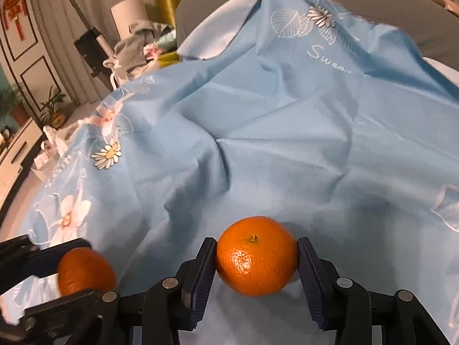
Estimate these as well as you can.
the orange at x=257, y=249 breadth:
4 centimetres.
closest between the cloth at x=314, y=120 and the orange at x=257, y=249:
The orange.
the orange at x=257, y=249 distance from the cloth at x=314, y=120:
14 centimetres.
